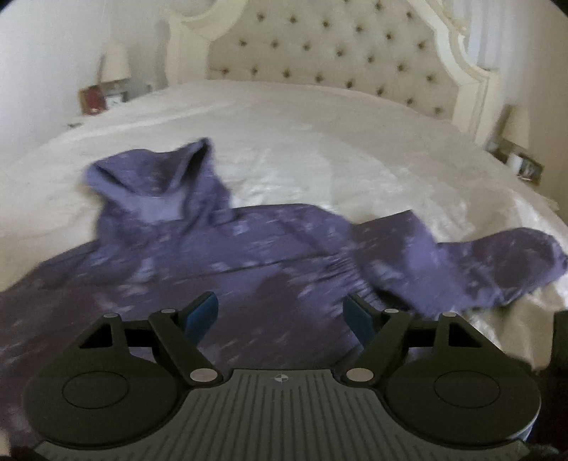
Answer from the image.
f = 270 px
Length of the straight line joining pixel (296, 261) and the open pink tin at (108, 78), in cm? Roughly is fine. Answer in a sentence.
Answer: I can't see the open pink tin here.
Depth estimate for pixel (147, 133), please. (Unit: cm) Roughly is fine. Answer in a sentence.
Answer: That's 59 cm.
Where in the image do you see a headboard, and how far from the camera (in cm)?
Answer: (337, 46), 95 cm
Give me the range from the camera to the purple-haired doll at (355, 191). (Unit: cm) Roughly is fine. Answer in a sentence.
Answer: The camera can't see the purple-haired doll from here.
